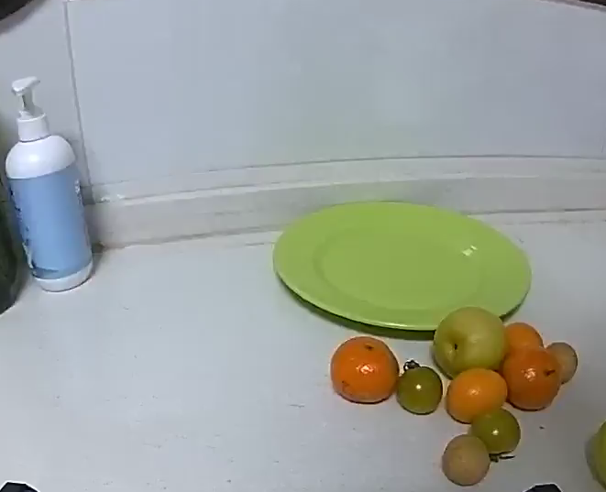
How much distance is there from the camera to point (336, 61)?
517 millimetres

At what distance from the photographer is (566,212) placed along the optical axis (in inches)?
24.58

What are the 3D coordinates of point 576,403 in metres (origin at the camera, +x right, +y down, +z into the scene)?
(0.184, 0.099, 0.334)

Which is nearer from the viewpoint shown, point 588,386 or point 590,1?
point 588,386

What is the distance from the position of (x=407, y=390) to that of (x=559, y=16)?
454mm

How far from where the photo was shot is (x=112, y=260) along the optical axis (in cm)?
51.1

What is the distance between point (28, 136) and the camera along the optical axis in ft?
1.34

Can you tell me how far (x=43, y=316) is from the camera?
1.403 feet

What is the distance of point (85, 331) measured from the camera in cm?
40.8

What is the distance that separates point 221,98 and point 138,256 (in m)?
0.17

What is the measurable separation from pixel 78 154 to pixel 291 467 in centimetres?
36.3

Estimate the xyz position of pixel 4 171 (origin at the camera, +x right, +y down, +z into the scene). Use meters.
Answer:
(-0.255, -0.072, 0.437)

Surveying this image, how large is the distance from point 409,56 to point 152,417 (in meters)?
0.41

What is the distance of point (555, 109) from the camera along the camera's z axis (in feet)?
1.91

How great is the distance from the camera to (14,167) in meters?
0.41

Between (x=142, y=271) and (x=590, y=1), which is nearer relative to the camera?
(x=142, y=271)

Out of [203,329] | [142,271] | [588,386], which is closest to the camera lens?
[588,386]

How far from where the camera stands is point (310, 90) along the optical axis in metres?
0.53

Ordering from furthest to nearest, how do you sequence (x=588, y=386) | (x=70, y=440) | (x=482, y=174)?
(x=482, y=174) > (x=588, y=386) > (x=70, y=440)

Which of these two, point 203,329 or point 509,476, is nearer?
point 509,476

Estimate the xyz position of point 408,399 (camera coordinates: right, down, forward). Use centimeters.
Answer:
(6.4, 9.1, 32.3)

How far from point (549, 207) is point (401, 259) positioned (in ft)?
0.81

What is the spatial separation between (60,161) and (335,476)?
12.47 inches
